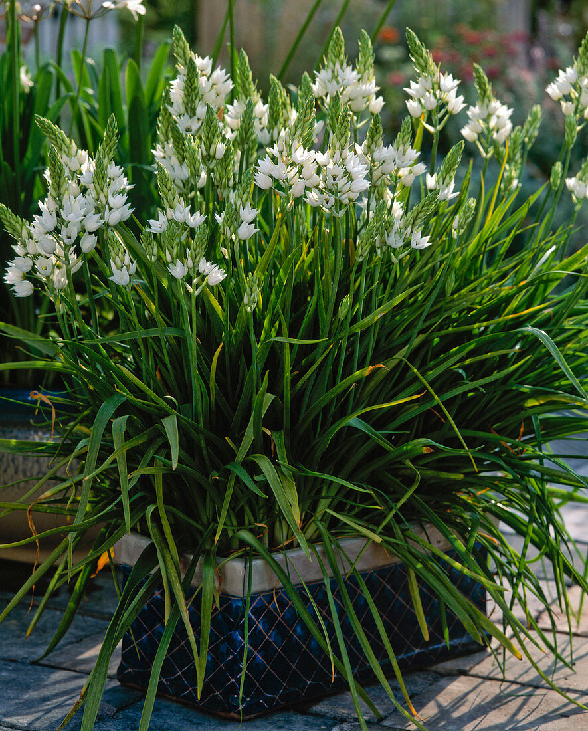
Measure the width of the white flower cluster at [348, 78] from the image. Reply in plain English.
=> roughly 0.07 m
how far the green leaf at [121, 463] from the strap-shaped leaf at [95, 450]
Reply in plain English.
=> I get 0.03 m.
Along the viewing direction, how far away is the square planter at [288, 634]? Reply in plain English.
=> The depth is 1.37 m.
